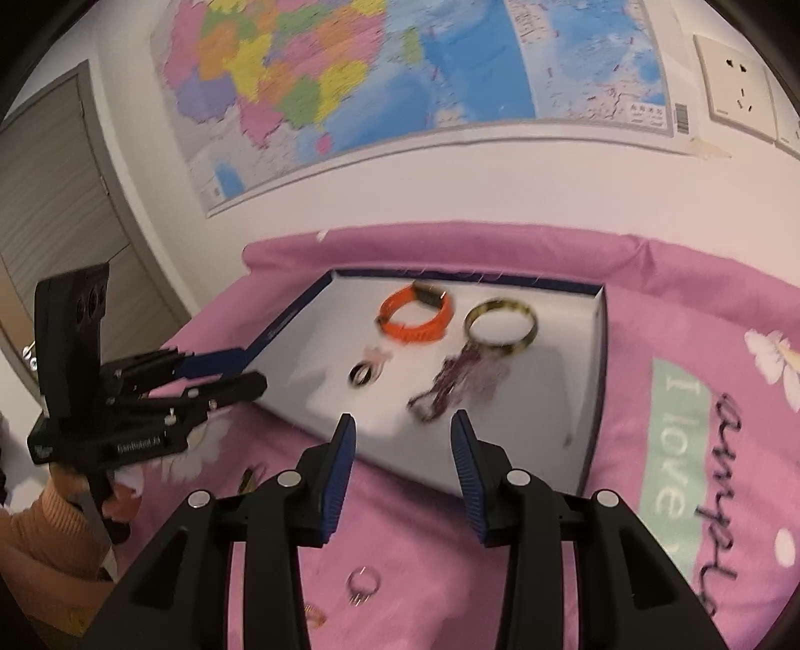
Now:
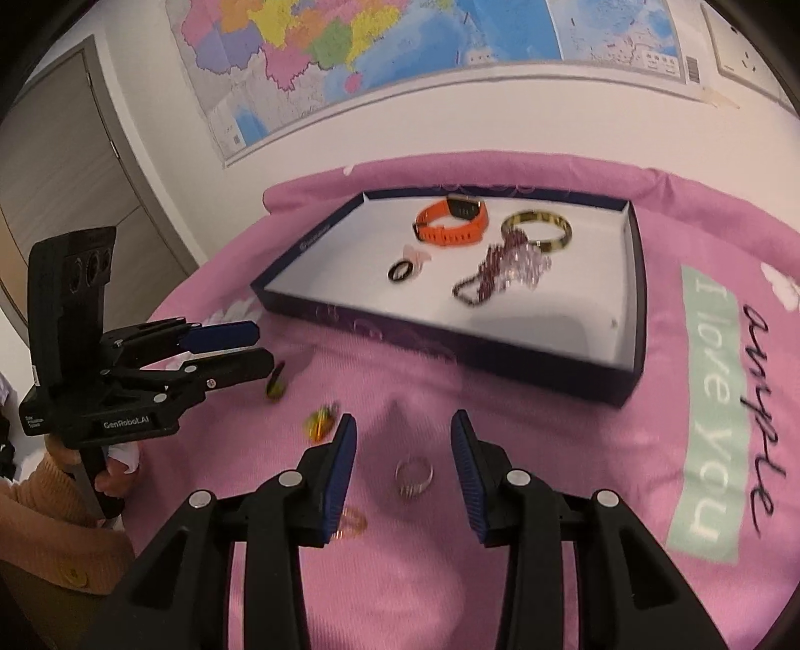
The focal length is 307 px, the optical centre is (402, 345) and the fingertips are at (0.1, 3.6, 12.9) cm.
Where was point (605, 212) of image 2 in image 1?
[576, 298]
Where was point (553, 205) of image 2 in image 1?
[522, 291]
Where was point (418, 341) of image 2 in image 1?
[372, 457]
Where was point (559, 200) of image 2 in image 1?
[528, 285]
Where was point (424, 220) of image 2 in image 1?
[388, 311]
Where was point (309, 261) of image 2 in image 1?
[276, 350]
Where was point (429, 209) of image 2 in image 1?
[394, 297]
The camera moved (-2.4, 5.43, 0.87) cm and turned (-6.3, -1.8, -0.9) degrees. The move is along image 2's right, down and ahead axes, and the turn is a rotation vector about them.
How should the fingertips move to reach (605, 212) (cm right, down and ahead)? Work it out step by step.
Match in image 1: (576, 298)
Lens distortion: too large to triangulate
Depth by eye ~ 20.5 cm
Right of the camera ~ 17.6 cm
Down from the camera ~ -11.5 cm
From the fingertips = (right, down, depth) - fingertips = (17.6, -11.5, 20.5) - (0.1, 3.6, 12.9) = (17.5, -15.1, 7.6) cm
If I closed now, would that point be between the fingertips? no
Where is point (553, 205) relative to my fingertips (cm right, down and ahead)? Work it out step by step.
Match in image 1: (522, 291)
Lens distortion: too large to triangulate
Depth by eye ~ 23.0 cm
Right of the camera ~ 13.6 cm
Down from the camera ~ -12.6 cm
From the fingertips = (right, down, depth) - fingertips = (13.6, -12.6, 23.0) - (0.1, 3.6, 12.9) = (13.5, -16.2, 10.1) cm
If I closed now, would that point be between the fingertips? no
